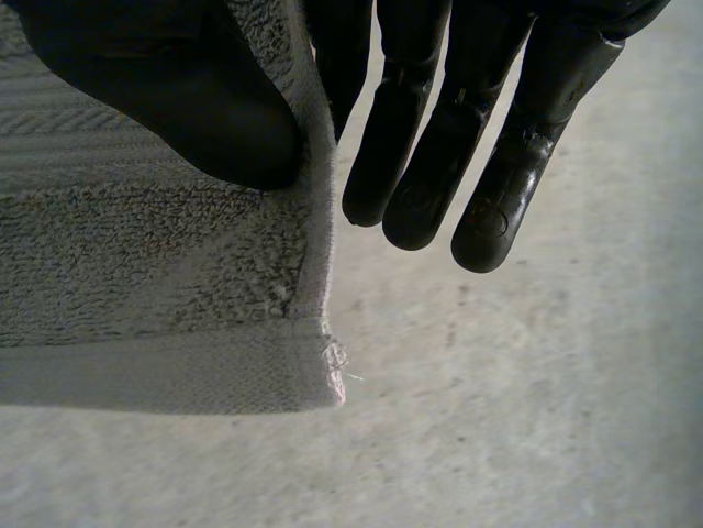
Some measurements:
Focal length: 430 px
Calculate the distance from the spot at (571, 402) to the spot at (612, 113).
1) 0.29 m
2) 0.08 m
3) 0.55 m
4) 0.15 m
-> 3) 0.55 m
Calculate the distance from the spot at (573, 457) to the spot at (658, 26).
1) 0.27 m
2) 0.49 m
3) 0.15 m
4) 0.86 m
-> 4) 0.86 m
Calculate the distance from the spot at (515, 284) to the spot at (226, 503).
1) 0.14 m
2) 0.28 m
3) 1.09 m
4) 0.55 m
-> 4) 0.55 m
